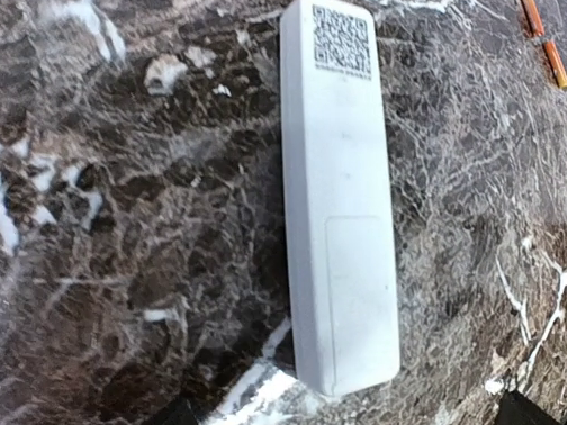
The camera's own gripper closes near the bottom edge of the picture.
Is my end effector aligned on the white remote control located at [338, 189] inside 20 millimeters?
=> no
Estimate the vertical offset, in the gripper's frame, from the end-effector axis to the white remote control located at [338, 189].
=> up 1.7 inches
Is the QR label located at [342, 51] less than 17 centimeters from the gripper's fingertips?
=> yes
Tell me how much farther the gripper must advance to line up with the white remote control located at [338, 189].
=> 2.3 inches
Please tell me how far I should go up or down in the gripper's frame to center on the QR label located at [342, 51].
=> up 3.5 inches
